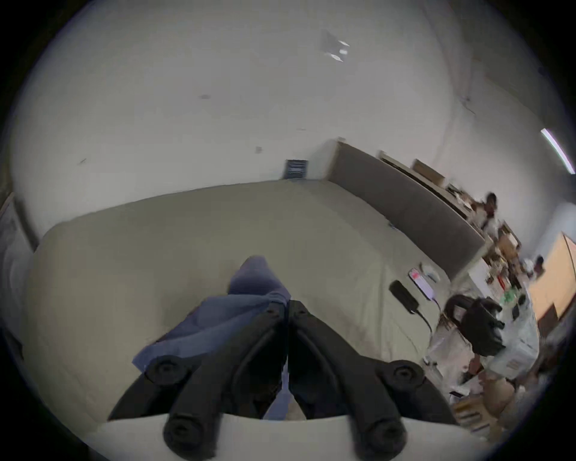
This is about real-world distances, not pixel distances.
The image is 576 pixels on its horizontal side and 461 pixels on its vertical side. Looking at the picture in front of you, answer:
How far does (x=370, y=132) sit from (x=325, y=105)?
0.636 meters

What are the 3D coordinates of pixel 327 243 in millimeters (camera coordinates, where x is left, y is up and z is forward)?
(-153, -49, 657)

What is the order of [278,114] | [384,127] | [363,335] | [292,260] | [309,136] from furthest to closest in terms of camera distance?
[384,127] > [309,136] > [278,114] > [292,260] > [363,335]

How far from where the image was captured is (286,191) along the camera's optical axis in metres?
0.913

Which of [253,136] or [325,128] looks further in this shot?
[325,128]

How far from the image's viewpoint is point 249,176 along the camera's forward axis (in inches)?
38.34

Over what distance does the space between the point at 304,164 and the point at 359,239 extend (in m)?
0.704

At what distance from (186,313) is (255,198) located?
1.941ft

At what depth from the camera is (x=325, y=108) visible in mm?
924

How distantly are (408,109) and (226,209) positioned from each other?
2.224 m

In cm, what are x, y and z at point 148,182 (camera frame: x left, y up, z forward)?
(68.2, 24.0, 62.7)

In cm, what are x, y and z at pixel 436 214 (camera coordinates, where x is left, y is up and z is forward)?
(-75.8, 8.7, 65.5)

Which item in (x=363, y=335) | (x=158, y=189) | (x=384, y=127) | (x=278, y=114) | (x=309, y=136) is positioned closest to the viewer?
(x=363, y=335)

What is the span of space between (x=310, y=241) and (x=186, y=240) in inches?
17.79

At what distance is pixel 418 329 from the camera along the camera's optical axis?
1.373 ft

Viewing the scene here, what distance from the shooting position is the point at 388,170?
83.8cm

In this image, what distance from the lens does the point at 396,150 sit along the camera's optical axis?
170.7cm

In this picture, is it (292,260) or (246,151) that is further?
(246,151)

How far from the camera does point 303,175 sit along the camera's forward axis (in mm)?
1210

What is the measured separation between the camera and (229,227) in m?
0.613

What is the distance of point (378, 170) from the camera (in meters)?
0.883

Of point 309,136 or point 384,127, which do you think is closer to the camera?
point 309,136

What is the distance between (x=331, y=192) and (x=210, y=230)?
2.481ft
